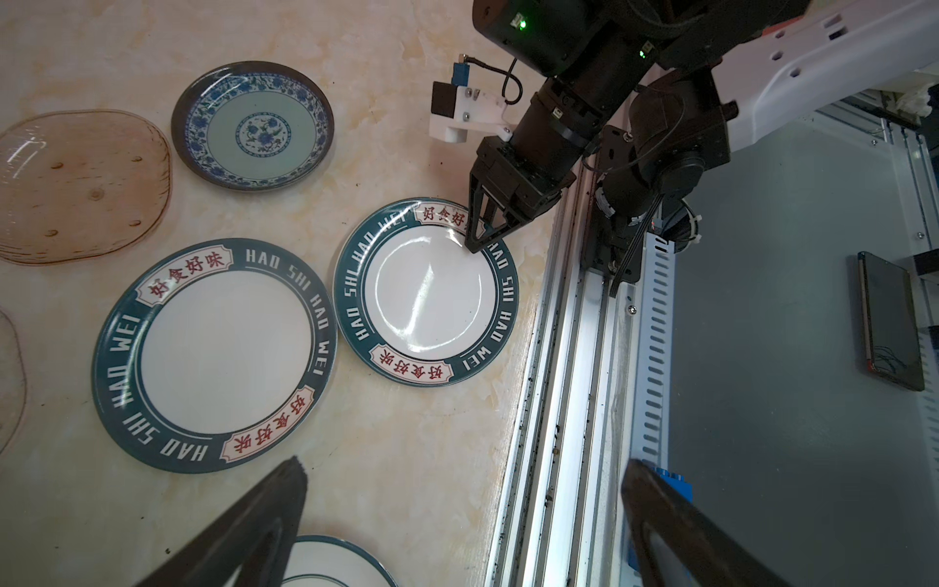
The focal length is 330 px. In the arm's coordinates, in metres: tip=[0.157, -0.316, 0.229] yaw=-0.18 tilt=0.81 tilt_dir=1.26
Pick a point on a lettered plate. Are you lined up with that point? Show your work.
Lettered plate: pixel (224, 350)
Going straight down, the gripper lands at: (425, 431)
Error right in the image: about -0.177 m
Error up in the image: about 0.064 m
Image right, in the arm's axes = (cos(yaw), sin(yaw)) = (cos(-0.18), sin(-0.18)) = (0.984, -0.179)
Image up, in the arm's axes = (-sin(yaw), cos(yaw)) = (0.179, 0.984)
Move = error right * image right + error up * image up = -0.177 * (0.984, -0.179) + 0.064 * (0.179, 0.984) = (-0.163, 0.095) m
Target = tip + move = (0.157, -0.316) + (-0.163, 0.095) = (-0.006, -0.221) m
Distance to move = sqrt((-0.163)^2 + 0.095^2) = 0.189 m
Lined up (within 0.02 m)? 0.189 >= 0.02, so no
